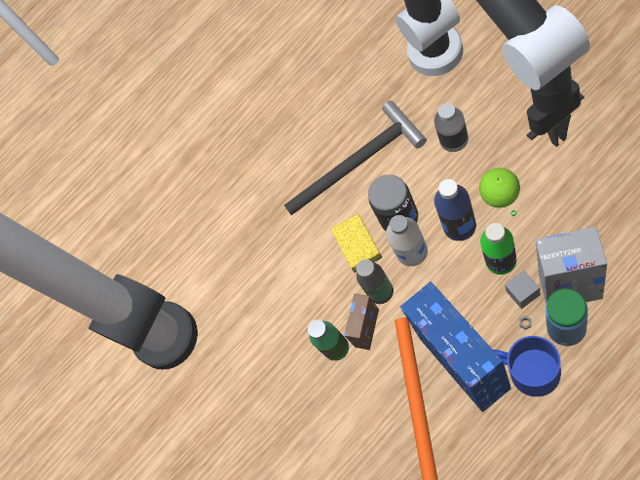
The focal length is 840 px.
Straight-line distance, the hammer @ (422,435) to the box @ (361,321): 0.21 m.
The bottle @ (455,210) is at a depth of 1.40 m.
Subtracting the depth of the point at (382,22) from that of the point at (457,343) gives -0.48 m.
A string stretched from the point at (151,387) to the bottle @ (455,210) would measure 0.65 m.
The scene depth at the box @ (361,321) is 1.42 m.
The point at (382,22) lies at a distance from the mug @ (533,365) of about 0.77 m.
